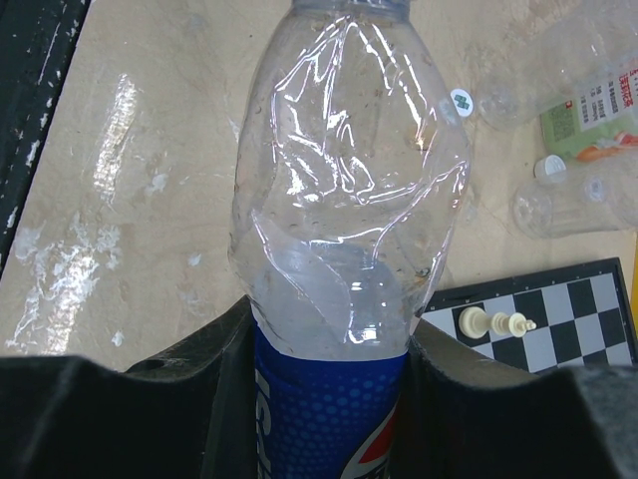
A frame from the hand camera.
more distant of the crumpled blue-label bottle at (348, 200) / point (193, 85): Point (193, 85)
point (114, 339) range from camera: 252 mm
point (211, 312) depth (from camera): 277 mm
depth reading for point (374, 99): 72 mm
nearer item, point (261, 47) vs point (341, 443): Point (341, 443)
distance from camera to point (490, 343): 336 mm
